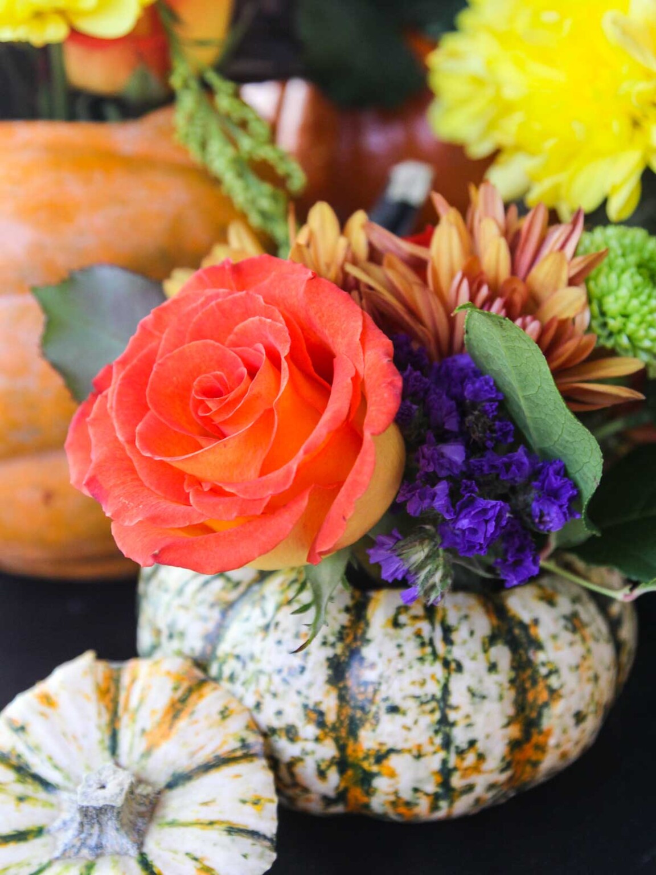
Operator: Please estimate how far the purple statice flower at [466, 481] lies from the orange rose at [245, 424]. Use inches.
Robot: 2.0 in
Operator: Tell me the distance between the green leaf at [533, 397] and the striped green and white pumpkin at [402, 686]. Use inches.
Robot: 2.9 in
Operator: Camera-to-orange rose at [245, 424] range? Use inches.
Robot: 10.6 in
